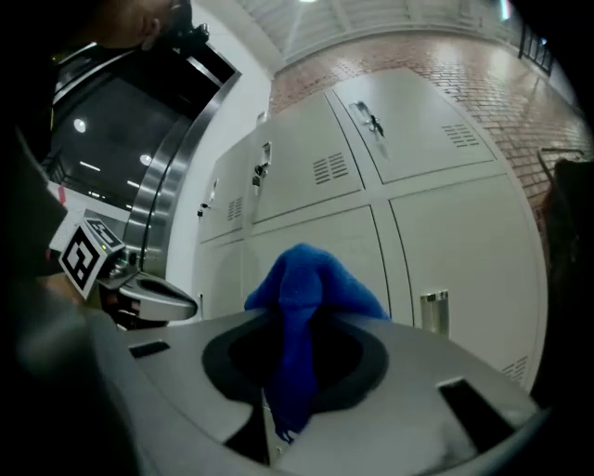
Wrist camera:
Query: I need to know which is nearer the camera, point (277,160) or point (303,193). Return JSON.
Result: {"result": "point (303,193)"}
Query: Say which is more distant from the camera: the cloth located at (302,298) or point (289,152). Return JSON.
Result: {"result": "point (289,152)"}
Query: Out of point (410,245) and point (357,170), which is closer in? Return JSON.
Result: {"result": "point (410,245)"}
Query: How much further from the camera does point (172,252) appear to be than point (365,247) in cm? Return JSON.
Result: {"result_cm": 21.5}
